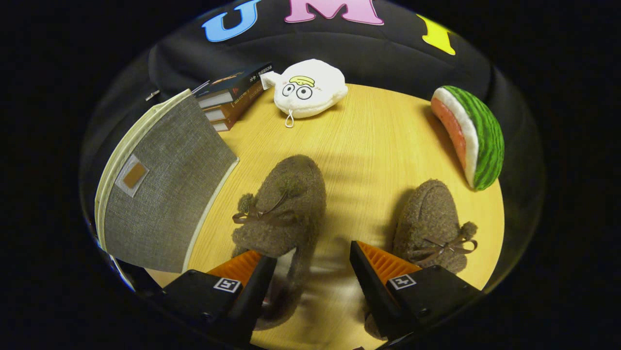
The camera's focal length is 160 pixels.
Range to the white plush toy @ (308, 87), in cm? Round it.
About 25 cm
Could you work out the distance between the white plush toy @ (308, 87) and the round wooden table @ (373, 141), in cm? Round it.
About 17 cm
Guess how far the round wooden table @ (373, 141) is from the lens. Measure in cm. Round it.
About 27 cm
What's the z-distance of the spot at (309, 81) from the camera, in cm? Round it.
About 25 cm
